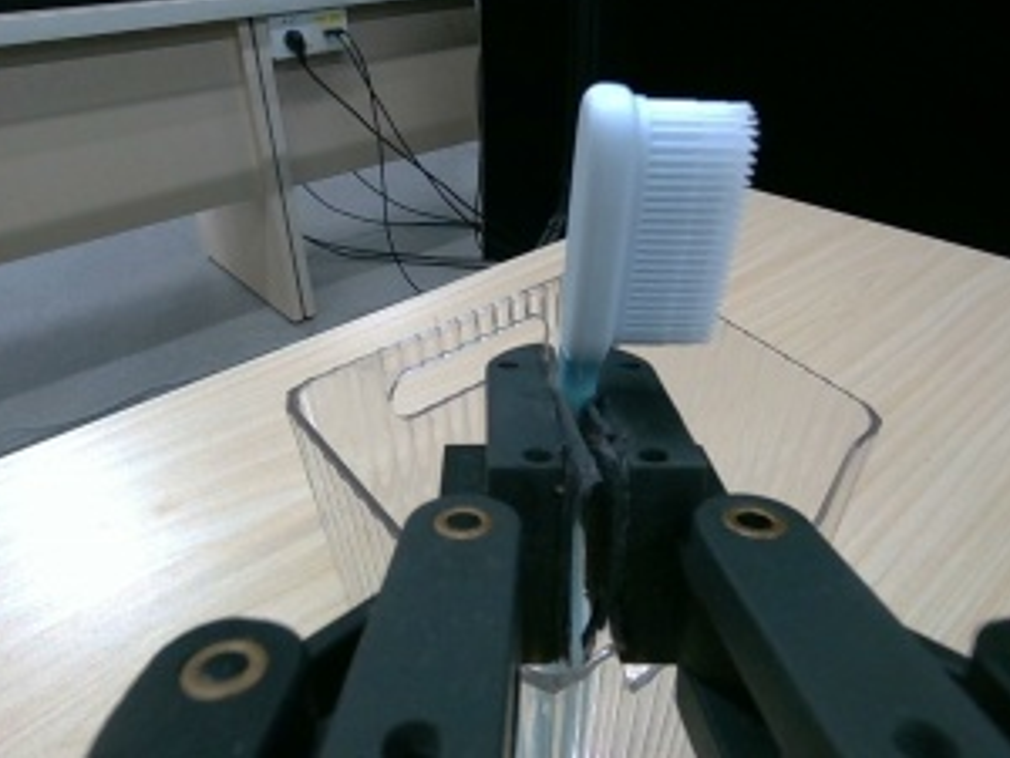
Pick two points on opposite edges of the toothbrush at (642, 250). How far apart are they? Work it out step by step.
True span ≈ 2.0 cm
Opposite edges: (567, 242), (727, 260)
Span in pixels = √((727 − 567)² + (260 − 242)²) = 161 px
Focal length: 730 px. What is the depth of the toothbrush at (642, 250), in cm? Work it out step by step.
Depth = focal length × true span / span in pixels = 730 × 2.0 / 161 = 9.1 cm
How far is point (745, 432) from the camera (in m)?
0.196
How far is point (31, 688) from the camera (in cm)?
22.6
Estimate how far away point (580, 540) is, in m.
0.083
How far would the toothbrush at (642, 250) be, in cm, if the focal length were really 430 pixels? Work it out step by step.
Depth = focal length × true span / span in pixels = 430 × 2.0 / 161 = 5.3 cm
